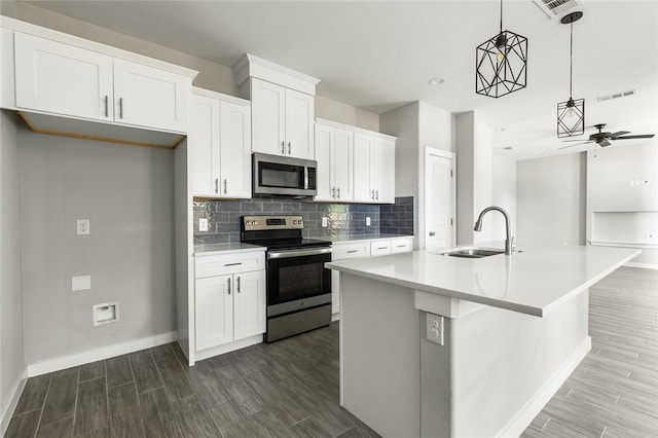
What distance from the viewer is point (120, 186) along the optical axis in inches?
105

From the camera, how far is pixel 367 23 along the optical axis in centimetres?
254

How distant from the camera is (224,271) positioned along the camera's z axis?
265 cm

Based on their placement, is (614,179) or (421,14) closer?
(421,14)

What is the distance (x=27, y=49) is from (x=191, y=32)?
1148 mm

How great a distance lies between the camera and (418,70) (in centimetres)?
334

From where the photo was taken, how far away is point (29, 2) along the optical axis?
2252 mm

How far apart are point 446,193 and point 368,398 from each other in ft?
11.7

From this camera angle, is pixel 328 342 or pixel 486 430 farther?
pixel 328 342

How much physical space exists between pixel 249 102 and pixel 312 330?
2.39 m

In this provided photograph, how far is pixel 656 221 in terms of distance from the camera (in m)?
6.72

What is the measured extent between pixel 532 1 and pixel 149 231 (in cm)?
362

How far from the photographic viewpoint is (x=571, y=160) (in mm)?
7797

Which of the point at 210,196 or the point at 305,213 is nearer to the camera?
the point at 210,196

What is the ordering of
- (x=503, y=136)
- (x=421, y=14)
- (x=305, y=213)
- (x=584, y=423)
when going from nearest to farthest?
1. (x=584, y=423)
2. (x=421, y=14)
3. (x=305, y=213)
4. (x=503, y=136)

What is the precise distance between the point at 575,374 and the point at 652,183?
6.96 meters

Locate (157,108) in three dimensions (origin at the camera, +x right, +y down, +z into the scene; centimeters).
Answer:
(-130, -84, 234)

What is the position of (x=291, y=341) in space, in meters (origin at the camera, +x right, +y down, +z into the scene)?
(-0.36, 1.17, 2.93)

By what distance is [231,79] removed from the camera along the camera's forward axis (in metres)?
3.28

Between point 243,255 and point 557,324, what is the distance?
253cm

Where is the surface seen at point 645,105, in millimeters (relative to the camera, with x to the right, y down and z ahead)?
(4650, -1671, 4520)

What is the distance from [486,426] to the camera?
1.53 meters

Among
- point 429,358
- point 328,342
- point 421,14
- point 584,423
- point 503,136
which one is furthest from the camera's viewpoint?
point 503,136
